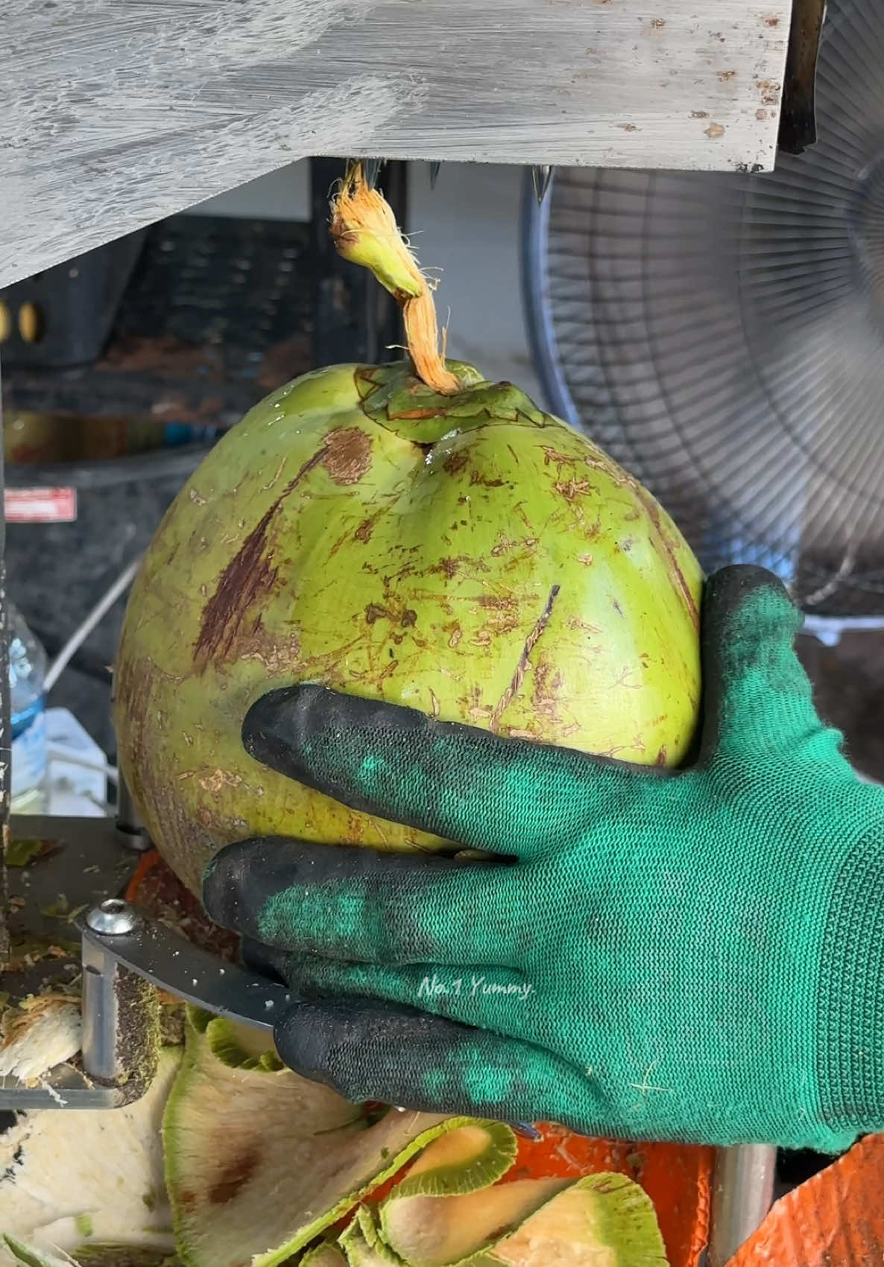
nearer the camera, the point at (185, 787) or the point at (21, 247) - The point at (21, 247)
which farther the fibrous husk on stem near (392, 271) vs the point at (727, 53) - The fibrous husk on stem near (392, 271)
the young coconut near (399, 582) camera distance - 0.563 m
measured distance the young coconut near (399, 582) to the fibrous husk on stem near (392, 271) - 0.097 m
